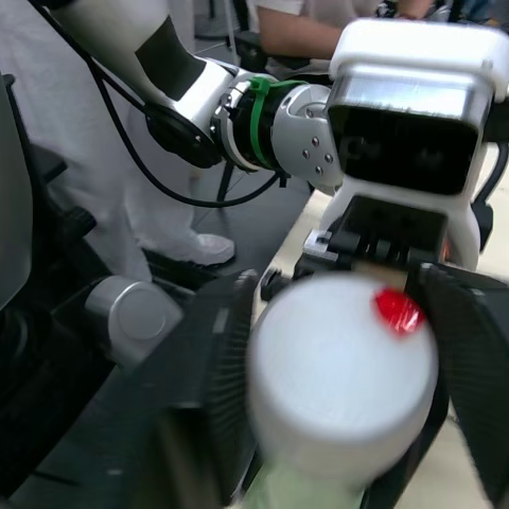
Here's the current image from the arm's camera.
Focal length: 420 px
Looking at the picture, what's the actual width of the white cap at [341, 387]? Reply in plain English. The real width of the white cap at [341, 387] is roughly 3.8 cm.
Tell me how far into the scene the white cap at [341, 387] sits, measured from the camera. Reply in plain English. Seen from the camera, the white cap at [341, 387] lies at a depth of 8.0 cm.
